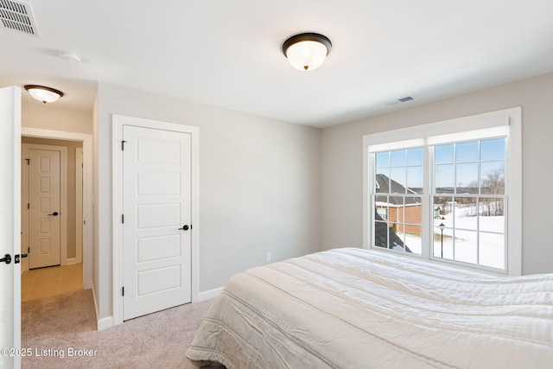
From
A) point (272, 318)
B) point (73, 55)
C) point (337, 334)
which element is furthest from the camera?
point (73, 55)

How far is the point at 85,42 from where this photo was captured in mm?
1896

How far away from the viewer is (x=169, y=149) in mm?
3014

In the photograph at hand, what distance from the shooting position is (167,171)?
2996mm

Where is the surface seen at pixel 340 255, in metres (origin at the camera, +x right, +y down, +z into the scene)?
(0.60, 0.67, 2.39)

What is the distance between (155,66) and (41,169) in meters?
3.91

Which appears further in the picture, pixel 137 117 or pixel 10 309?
pixel 137 117

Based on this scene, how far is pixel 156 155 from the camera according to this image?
293 centimetres

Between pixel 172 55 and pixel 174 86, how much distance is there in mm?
691

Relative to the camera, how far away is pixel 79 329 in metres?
2.54

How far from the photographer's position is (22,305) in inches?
119

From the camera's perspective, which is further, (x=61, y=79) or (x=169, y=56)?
(x=61, y=79)

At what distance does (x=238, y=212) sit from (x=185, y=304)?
132 centimetres

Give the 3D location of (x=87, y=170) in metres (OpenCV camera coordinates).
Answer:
(-2.77, -0.20, 3.71)

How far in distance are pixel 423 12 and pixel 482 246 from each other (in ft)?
8.43

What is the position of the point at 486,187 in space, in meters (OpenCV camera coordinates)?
(2.32, 0.04, 2.79)

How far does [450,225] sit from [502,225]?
50 centimetres

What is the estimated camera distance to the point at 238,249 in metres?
3.58

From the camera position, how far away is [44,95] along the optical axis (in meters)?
2.70

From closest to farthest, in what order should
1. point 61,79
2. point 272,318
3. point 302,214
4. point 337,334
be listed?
point 337,334, point 272,318, point 61,79, point 302,214

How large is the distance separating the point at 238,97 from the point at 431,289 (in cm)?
265

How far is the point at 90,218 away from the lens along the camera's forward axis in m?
3.60

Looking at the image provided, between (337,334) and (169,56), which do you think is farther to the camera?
(169,56)
